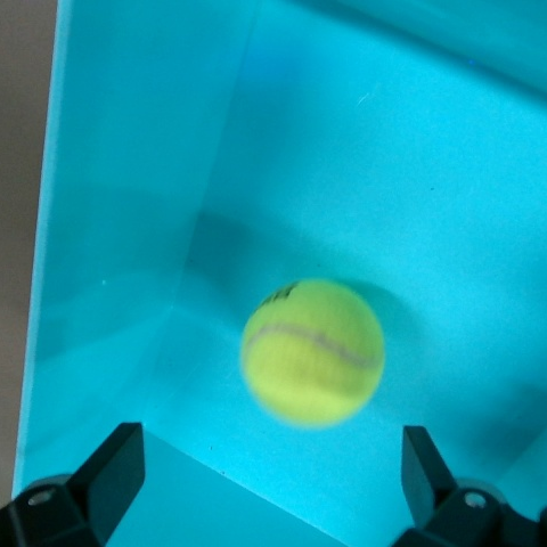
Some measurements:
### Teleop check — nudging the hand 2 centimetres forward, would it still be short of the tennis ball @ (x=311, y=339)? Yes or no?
yes

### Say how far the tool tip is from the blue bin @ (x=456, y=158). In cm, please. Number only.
13.7

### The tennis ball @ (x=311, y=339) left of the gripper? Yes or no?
no

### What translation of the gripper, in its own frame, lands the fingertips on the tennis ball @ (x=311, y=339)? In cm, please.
1.4 to the right, 2.9 up and 3.1 forward

